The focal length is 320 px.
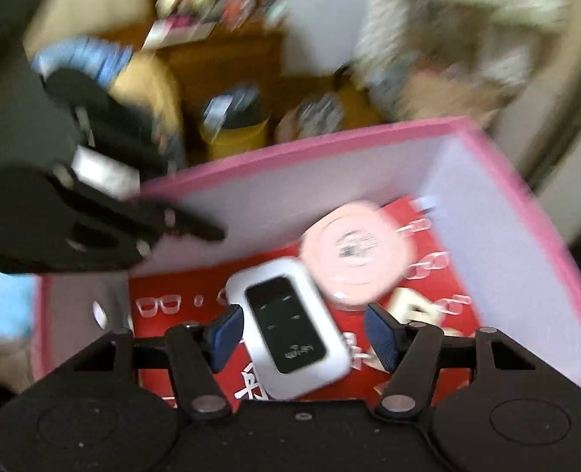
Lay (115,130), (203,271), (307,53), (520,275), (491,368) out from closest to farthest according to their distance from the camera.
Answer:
1. (491,368)
2. (115,130)
3. (520,275)
4. (203,271)
5. (307,53)

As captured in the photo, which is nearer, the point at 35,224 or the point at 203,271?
the point at 35,224

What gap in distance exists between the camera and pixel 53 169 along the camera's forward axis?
11.6cm

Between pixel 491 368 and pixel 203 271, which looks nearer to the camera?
pixel 491 368

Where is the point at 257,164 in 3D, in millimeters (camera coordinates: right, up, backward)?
(-19, 42, -183)

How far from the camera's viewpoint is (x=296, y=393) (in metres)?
0.187

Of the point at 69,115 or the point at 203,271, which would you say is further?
the point at 203,271

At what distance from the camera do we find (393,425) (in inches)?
1.98

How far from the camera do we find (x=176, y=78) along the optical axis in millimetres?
976

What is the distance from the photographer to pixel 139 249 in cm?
14.2

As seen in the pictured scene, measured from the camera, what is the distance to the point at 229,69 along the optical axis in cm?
99.1

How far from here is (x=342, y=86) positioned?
154.2 centimetres

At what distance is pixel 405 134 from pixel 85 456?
0.226m

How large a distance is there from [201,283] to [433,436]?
21.8 cm

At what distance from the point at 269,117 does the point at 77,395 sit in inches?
42.44

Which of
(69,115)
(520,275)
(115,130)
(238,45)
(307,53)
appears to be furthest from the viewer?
(307,53)

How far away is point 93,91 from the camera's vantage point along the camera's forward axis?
14.9 centimetres

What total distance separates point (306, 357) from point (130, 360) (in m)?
0.147

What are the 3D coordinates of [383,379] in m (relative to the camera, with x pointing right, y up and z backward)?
(0.064, -0.100, -0.201)

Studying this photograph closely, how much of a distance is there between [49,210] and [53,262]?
0.077 ft

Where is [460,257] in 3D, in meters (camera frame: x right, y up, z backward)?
(0.142, -0.018, -0.243)

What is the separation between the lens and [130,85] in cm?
84.4

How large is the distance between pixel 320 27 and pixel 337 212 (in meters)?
1.379
